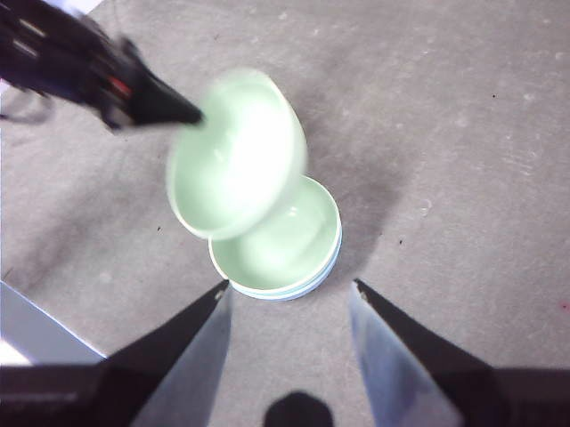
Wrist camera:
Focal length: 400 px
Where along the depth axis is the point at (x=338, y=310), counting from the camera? 41.5 centimetres
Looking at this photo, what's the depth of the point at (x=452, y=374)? 7.0 centimetres
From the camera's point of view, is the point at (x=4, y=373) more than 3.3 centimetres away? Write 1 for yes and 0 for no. 1
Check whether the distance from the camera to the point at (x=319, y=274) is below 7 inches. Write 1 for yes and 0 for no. 0
